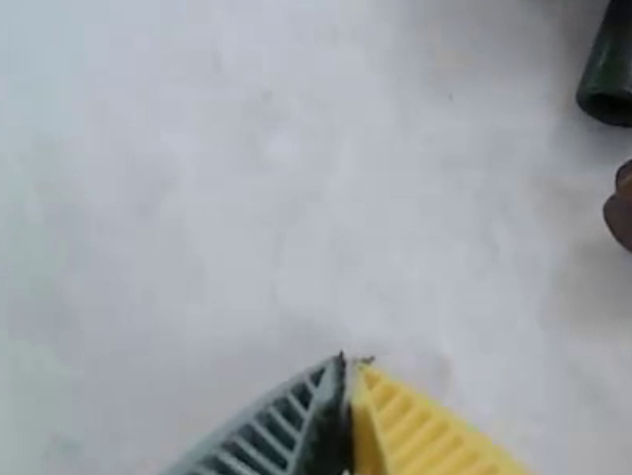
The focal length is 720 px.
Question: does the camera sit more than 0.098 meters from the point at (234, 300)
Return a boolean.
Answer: True

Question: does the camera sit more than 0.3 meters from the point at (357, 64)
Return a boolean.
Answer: False

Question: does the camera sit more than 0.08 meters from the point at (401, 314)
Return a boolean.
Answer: True

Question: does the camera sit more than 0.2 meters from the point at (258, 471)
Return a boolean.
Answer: False

